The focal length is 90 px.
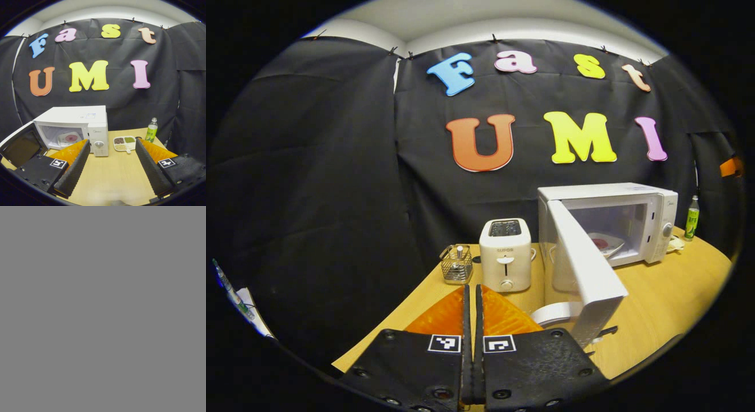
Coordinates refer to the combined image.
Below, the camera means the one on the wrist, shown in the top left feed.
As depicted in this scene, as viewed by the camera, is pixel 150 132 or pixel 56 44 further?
pixel 56 44

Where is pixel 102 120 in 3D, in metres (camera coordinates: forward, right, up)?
(0.408, -0.003, -0.093)

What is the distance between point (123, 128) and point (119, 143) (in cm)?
30.8

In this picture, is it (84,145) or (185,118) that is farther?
(185,118)

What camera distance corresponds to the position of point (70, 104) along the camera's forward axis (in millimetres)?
786

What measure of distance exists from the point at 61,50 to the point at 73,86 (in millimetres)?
434

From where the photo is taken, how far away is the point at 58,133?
569 mm

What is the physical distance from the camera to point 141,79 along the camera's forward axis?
730 mm

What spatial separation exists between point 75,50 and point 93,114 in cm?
67.4

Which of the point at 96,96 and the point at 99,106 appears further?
the point at 96,96

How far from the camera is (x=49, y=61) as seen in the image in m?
0.677

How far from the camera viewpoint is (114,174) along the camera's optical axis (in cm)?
30.1

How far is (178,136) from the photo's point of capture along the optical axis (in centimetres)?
71.2

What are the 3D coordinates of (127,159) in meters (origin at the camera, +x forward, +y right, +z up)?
(0.396, 0.128, -0.352)

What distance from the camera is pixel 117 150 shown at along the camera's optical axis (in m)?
0.473

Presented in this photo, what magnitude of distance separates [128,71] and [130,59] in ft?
0.433

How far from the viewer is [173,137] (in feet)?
2.624
